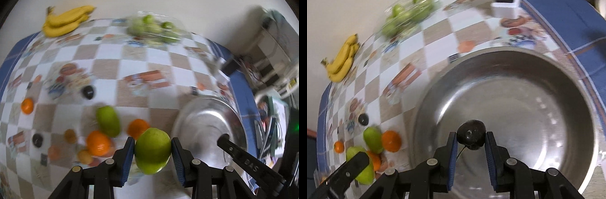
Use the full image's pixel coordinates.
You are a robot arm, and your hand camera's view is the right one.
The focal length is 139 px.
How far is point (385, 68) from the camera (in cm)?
27.6
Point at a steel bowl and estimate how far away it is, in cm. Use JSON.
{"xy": [515, 90], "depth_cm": 17.8}
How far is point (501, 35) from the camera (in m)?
0.214
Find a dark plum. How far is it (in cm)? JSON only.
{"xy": [471, 134], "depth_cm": 11.3}
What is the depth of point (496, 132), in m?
0.170
